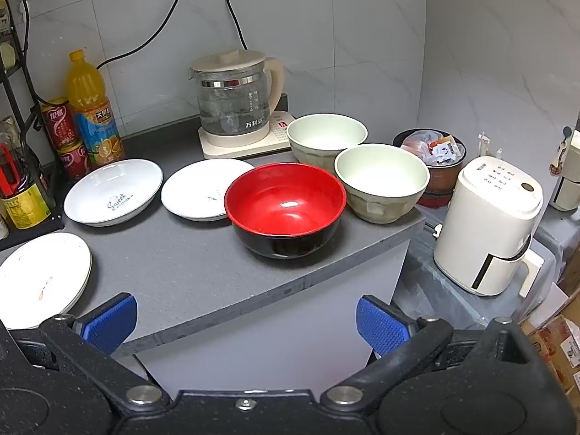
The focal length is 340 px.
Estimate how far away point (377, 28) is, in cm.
81.9
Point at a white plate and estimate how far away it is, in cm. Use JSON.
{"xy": [110, 196], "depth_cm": 62.6}
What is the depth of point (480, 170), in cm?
57.8
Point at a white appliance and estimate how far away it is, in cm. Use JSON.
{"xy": [484, 239], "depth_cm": 54.6}
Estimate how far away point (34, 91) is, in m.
0.572
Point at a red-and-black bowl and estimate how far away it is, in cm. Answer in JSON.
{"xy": [285, 208], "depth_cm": 50.8}
